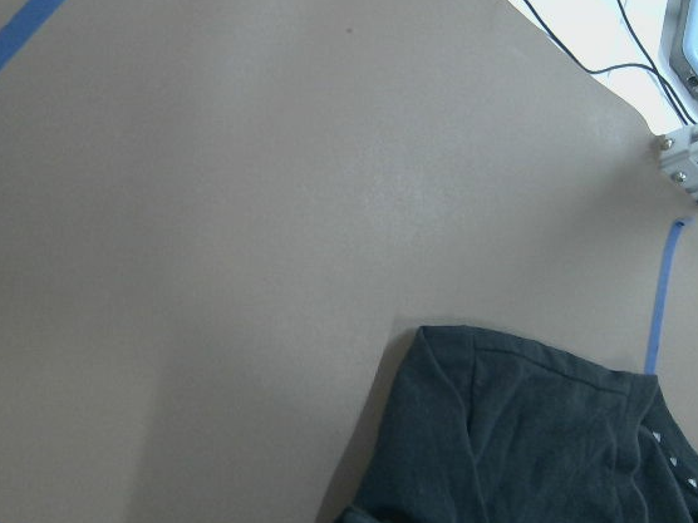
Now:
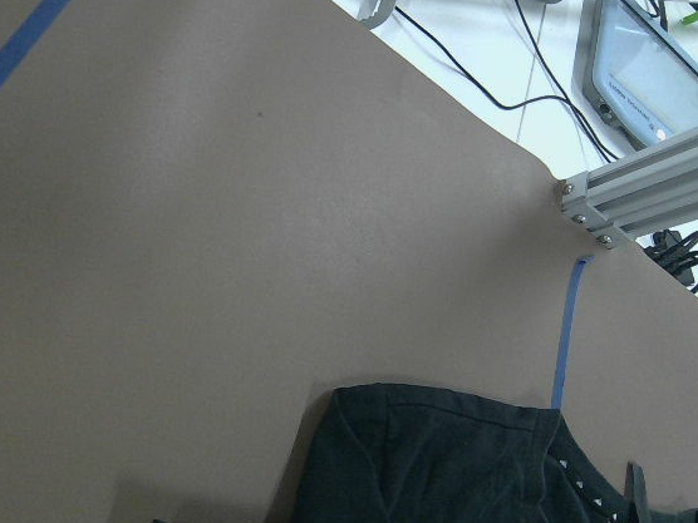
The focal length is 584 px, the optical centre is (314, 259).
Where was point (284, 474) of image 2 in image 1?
[363, 410]
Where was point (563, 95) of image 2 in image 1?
[650, 64]
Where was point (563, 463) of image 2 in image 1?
[656, 436]
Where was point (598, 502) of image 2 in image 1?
[692, 482]
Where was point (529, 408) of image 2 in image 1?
[622, 371]
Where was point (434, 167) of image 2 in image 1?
[528, 106]
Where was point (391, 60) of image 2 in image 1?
out of view
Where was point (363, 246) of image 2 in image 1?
[452, 180]
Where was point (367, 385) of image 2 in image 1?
[453, 326]
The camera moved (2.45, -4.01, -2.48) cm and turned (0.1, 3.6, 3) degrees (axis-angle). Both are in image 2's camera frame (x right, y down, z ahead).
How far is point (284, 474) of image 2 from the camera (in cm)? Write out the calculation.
Match in image 1: (363, 410)
Lens distortion: small
Without the rotation = (363, 410) rotated by (-0.1, -3.6, -3) degrees = (334, 409)
Disparity in y = 409 - 474 = -65 px
Pixels from centre = 409 - 259 = 150 px
Depth = (focal length · move down - pixels from centre · move ahead) / disparity = (584 · (-4.01) - 150 · (-2.48)) / (-65) = (-2341.84 - (-372)) / (-65) = -1969.84 / (-65) = 30.3 cm
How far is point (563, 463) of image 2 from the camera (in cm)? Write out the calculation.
Match in image 1: (656, 436)
Lens distortion: small
Without the rotation = (656, 436) rotated by (-0.1, -3.6, -3) degrees = (617, 414)
Disparity in x = 617 - 563 = 54 px
Pixels from centre = 617 - 314 = 303 px
Depth = (focal length · move right - pixels from centre · move ahead) / disparity = (584 · 2.45 - 303 · (-2.48)) / 54 = (1430.8 - (-751.44)) / 54 = 2182.24 / 54 = 40.4 cm
